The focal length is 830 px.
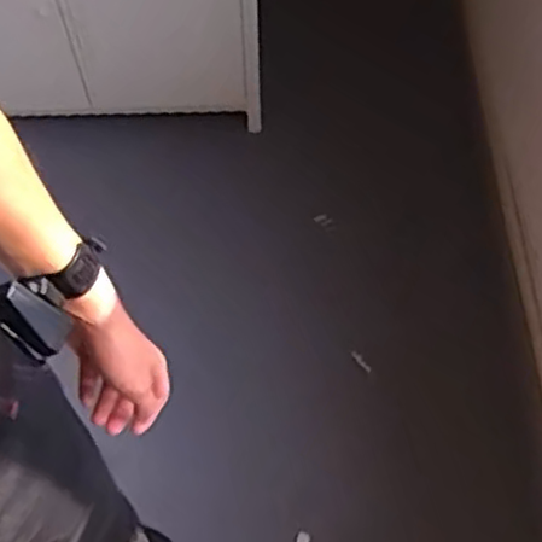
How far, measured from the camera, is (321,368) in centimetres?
173.1

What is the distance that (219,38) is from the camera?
158.1cm

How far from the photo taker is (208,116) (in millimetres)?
1877

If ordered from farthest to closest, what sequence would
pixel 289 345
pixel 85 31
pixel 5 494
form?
1. pixel 289 345
2. pixel 85 31
3. pixel 5 494

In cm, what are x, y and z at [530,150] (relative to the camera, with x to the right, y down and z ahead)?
(47.5, -22.3, 153.6)

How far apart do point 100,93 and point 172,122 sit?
0.732 feet

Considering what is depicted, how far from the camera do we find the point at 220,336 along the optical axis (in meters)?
1.784

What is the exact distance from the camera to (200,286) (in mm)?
1823

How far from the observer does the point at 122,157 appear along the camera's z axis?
1.877 m

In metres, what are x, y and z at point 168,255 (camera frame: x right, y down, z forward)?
(-0.231, -0.036, 1.844)

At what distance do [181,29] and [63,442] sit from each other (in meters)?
1.063

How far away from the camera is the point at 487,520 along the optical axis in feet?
5.103

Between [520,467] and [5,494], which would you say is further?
[520,467]

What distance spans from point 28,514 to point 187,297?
118.4cm

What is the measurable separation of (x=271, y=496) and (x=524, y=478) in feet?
1.552

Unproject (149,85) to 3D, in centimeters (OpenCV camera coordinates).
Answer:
(-25.7, -39.2, 170.8)

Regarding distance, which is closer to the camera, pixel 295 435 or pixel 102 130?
pixel 295 435

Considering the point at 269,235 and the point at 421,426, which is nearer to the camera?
the point at 421,426

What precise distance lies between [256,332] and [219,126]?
0.492m

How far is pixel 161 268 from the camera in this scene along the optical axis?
6.023 ft

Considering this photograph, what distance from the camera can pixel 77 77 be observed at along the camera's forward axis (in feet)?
5.526

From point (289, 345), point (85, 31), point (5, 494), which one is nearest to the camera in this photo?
point (5, 494)

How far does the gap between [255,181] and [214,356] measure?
40.8cm
